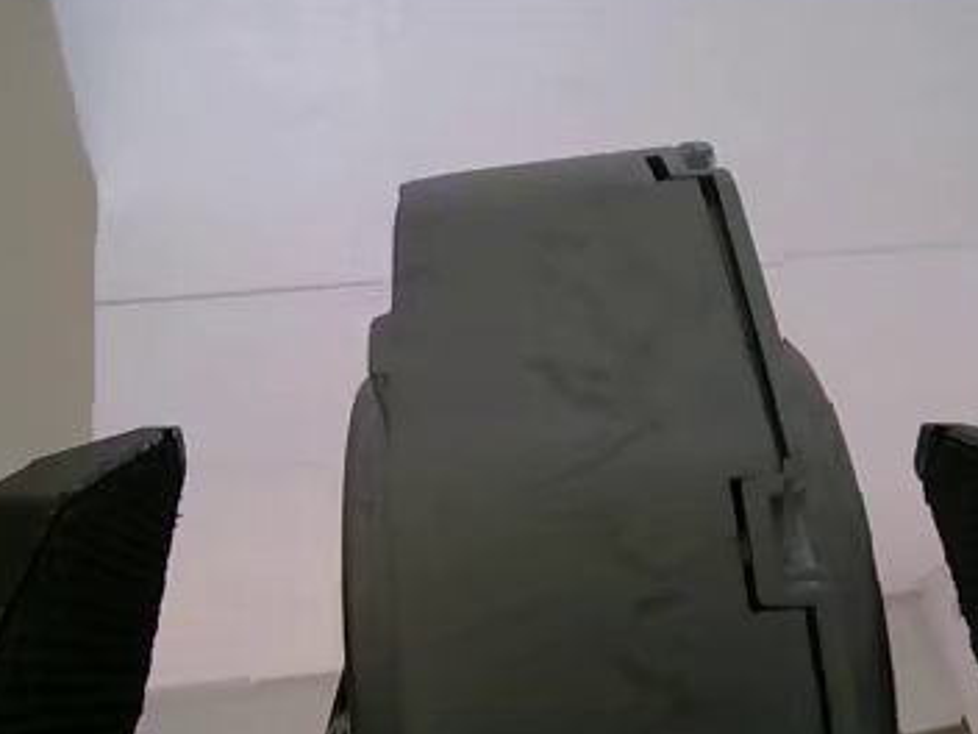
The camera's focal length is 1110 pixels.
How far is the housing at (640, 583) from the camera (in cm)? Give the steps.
Real span ≈ 4.3 cm
Endpoints: (345, 583), (876, 583)
Span in pixels = 876 − 345 = 531 px
Distance from the camera = focal length × real span / span in pixels = 1110 × 4.3 / 531 = 9.0 cm
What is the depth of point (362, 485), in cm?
9.5
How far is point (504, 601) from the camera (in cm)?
8.6
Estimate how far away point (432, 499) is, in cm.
9.1
